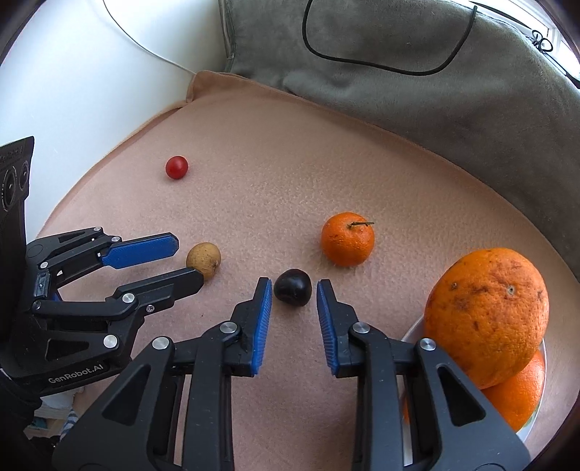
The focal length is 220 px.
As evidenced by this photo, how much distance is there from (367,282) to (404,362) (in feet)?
0.285

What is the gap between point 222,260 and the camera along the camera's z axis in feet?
0.528

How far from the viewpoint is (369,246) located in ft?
0.453

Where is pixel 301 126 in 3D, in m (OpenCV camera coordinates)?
(0.012, -0.121, 0.243)

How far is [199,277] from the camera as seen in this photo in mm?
125

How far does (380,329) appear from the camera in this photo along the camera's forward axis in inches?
5.07

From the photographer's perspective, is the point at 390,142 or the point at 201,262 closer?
the point at 201,262

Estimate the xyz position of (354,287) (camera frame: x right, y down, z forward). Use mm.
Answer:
(44, 40, 146)

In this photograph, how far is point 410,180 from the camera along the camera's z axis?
0.194m

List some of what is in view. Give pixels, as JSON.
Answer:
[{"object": "white wall", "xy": [72, 71]}]

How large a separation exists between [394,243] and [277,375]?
0.127 meters

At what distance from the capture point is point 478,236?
0.517ft

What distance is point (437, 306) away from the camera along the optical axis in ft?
0.268

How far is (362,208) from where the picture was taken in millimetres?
180

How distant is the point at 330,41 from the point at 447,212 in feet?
0.710

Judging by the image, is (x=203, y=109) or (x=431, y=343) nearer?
(x=431, y=343)

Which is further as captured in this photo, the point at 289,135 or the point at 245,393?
the point at 289,135

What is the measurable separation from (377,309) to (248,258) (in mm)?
98
